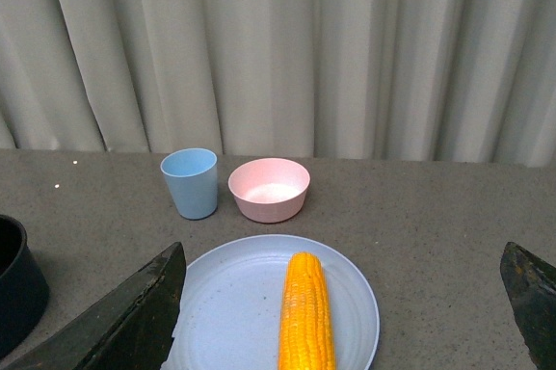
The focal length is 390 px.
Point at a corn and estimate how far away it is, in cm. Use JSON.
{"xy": [305, 321], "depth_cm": 35.1}
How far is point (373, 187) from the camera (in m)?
0.626
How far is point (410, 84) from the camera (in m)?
0.654
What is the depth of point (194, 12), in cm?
58.1
